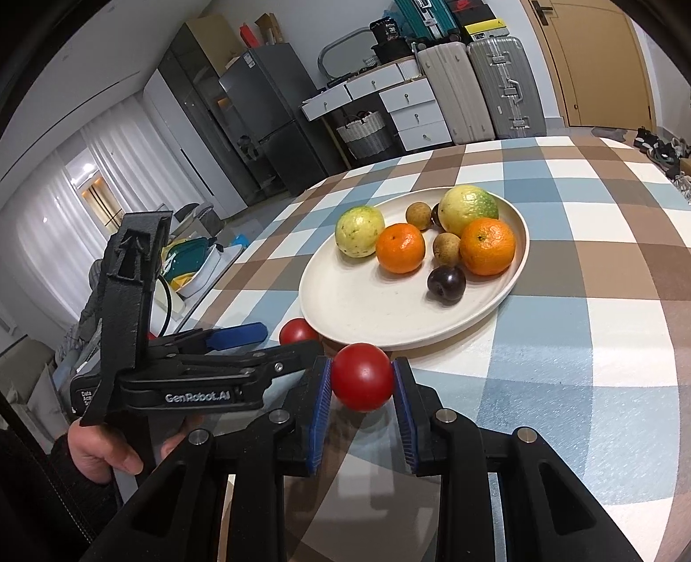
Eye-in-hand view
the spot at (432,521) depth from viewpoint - 86 mm
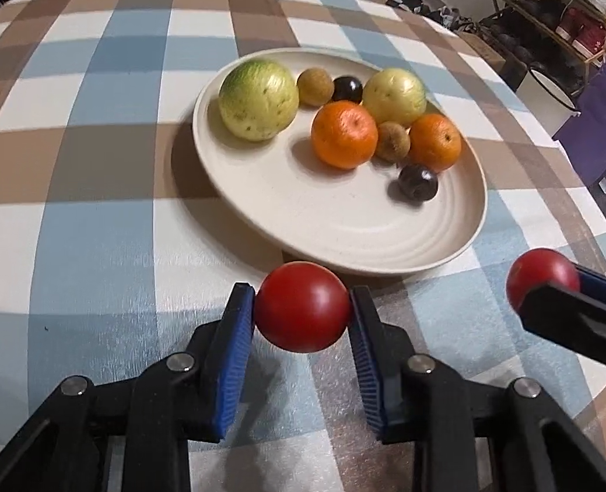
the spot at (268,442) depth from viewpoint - 137 mm
